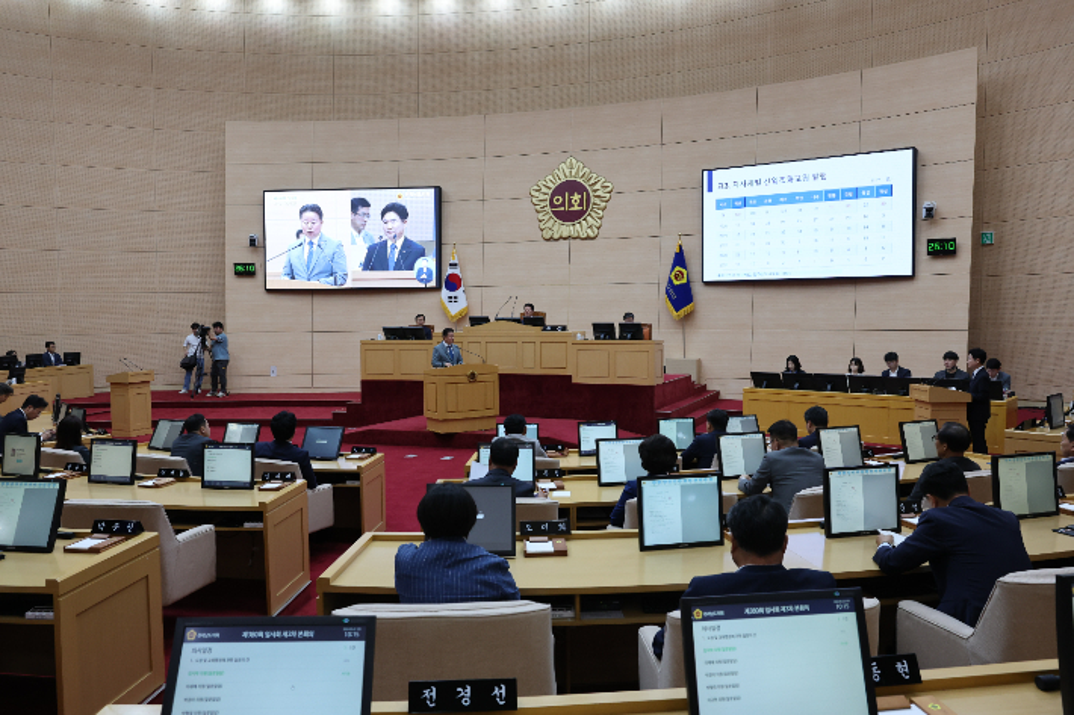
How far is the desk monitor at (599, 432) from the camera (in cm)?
633.0
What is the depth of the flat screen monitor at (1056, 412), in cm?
740.8
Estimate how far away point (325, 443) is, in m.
6.312
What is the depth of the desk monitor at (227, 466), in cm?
480.5
